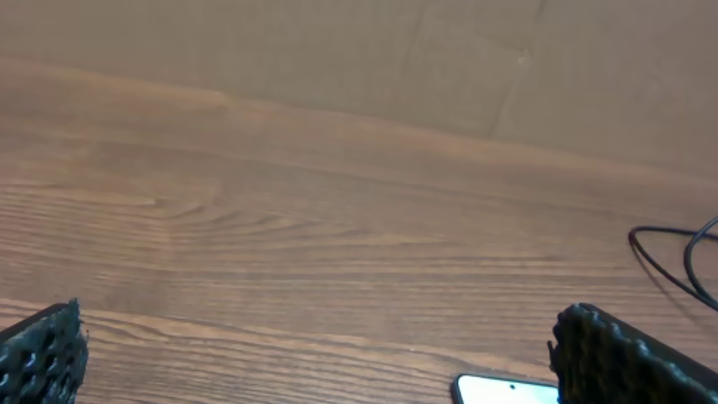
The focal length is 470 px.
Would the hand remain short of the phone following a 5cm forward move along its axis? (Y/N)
Y.
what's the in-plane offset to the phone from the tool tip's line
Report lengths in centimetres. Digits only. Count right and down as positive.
+11.3, +17.4
